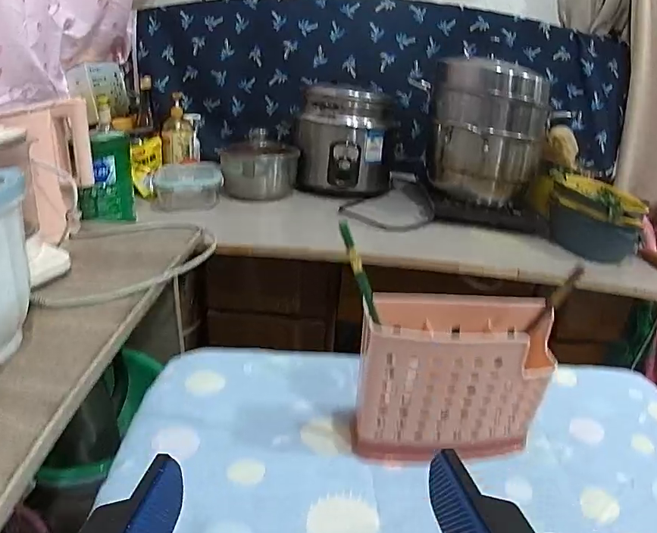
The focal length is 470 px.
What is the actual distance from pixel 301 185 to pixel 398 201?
239 mm

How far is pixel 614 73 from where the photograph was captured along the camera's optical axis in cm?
111.0

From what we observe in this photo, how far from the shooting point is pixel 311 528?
33.6cm

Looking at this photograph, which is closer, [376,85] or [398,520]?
[398,520]

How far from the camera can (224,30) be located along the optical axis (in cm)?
118.3

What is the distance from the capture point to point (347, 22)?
1157mm

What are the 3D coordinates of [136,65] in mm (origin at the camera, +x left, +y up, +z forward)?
(557, 623, 1228)

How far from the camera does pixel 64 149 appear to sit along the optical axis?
65.3cm

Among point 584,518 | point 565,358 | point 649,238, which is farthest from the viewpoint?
point 649,238

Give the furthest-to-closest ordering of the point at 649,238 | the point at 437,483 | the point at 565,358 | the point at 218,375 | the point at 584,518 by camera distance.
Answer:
1. the point at 649,238
2. the point at 565,358
3. the point at 218,375
4. the point at 584,518
5. the point at 437,483

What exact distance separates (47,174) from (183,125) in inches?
22.32

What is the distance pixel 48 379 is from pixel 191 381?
169 mm

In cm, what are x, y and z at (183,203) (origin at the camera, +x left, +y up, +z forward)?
(30.1, 13.9, 94.4)

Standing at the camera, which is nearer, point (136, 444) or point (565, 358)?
point (136, 444)

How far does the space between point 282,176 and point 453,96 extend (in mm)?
421

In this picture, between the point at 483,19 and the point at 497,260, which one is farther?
the point at 483,19

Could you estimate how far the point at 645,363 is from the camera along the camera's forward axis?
95.7 cm

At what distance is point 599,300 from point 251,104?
1051mm

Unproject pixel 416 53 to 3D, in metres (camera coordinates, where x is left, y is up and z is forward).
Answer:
(-0.245, 0.595, 1.183)

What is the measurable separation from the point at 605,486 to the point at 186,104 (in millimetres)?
1363

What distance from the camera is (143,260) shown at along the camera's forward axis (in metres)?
0.655

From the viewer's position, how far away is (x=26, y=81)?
744 millimetres

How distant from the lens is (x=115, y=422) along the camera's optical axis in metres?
0.699
